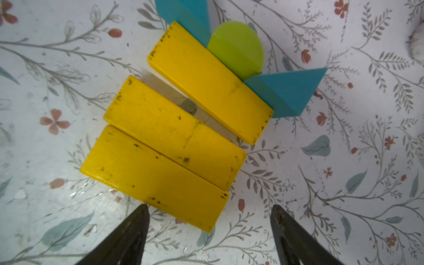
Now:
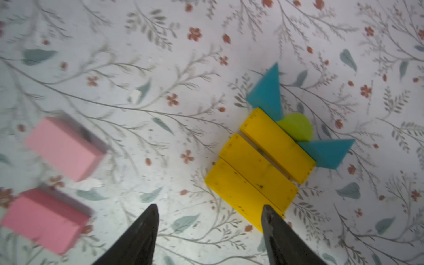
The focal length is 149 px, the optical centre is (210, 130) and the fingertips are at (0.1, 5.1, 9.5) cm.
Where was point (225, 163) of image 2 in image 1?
[115, 131]
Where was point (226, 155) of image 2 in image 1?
[114, 116]
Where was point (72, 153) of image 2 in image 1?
out of view
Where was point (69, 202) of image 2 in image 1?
out of view
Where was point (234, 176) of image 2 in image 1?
[136, 151]
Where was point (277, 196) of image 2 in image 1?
[214, 169]
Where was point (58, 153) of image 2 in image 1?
out of view
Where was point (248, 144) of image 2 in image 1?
[153, 92]
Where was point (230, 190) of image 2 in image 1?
[131, 175]
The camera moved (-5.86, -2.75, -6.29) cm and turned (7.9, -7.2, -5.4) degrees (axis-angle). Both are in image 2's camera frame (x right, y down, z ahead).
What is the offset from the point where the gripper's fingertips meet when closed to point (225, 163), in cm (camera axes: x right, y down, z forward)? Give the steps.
In image 1: (115, 131)
Lens distortion: small
Corrected for the turn = (115, 131) rotated by (-7.9, 7.2, 5.4) degrees = (138, 143)
Shift in x = 138 - 225 = -87 px
Pixels from centre = 138 - 210 = -72 px
Depth = (focal length * move right - pixels from centre * move ahead) / shift = (149 * (-5.86) - (-72) * (-6.29)) / (-87) = (-873.14 - 452.88) / (-87) = -1326.02 / (-87) = 15.2 cm
Right of the camera: about 1.6 cm
Down from the camera: about 3.2 cm
From the fingertips = (right, down, depth) - fingertips = (1.6, 3.2, 15.2) - (0.1, 5.1, 9.5) = (1.5, -1.9, 5.7) cm
Would closing now pinch that exact spot? no
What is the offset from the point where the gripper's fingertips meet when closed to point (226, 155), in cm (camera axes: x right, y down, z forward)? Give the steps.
In image 1: (114, 116)
Lens distortion: small
Corrected for the turn = (114, 116) rotated by (-7.9, 7.2, 5.4) degrees = (140, 129)
Shift in x = 140 - 226 = -86 px
Pixels from centre = 140 - 210 = -70 px
Depth = (focal length * move right - pixels from centre * move ahead) / shift = (149 * (-5.86) - (-70) * (-6.29)) / (-86) = (-873.14 - 440.3) / (-86) = -1313.44 / (-86) = 15.3 cm
Right of the camera: about 1.7 cm
Down from the camera: about 2.3 cm
From the fingertips = (right, down, depth) - fingertips = (1.7, 2.3, 15.3) - (0.1, 5.1, 9.5) = (1.6, -2.8, 5.8) cm
Would closing now pinch that exact spot? no
